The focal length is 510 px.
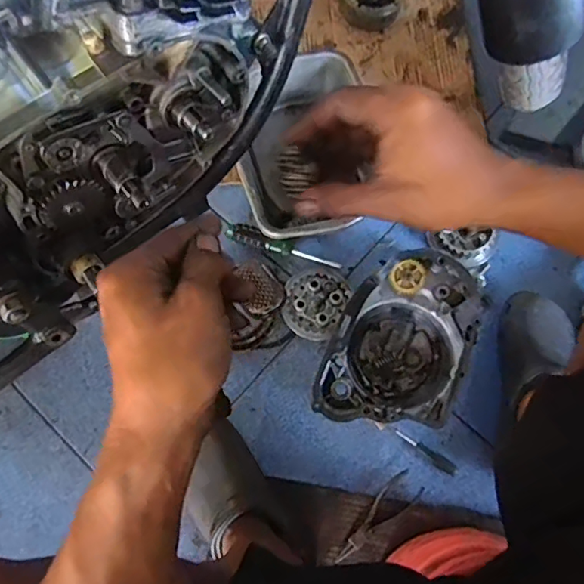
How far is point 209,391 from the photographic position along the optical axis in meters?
0.235

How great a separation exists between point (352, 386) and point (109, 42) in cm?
51.3

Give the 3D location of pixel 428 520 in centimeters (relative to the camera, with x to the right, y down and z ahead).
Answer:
(18.1, 30.2, 68.5)

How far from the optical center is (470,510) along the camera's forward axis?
2.252 feet

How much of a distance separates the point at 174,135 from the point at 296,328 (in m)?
0.367

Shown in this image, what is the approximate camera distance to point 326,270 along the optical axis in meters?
0.778

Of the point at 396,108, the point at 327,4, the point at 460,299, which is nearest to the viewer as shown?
the point at 396,108

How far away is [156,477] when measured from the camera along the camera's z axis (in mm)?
224

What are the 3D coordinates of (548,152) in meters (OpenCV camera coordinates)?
(0.412, -0.224, 0.822)

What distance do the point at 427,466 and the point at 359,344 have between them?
0.189 m

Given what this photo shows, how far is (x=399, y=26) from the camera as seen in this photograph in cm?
90.4

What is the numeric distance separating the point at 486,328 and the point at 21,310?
0.613 metres

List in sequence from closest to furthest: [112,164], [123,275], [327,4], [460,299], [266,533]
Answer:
[123,275], [112,164], [266,533], [460,299], [327,4]

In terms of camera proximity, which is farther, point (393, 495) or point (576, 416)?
point (393, 495)

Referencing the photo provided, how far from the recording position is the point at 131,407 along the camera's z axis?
0.228 meters

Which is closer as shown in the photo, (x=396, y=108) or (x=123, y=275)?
(x=123, y=275)

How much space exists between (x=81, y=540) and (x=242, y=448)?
1.540ft

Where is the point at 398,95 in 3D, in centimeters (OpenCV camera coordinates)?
(5.8, -10.7, 27.5)

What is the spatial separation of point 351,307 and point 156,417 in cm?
48.6

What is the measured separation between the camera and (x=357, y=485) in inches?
27.68

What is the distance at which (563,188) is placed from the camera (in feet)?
0.938

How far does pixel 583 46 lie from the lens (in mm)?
877

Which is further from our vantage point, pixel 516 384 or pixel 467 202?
pixel 516 384
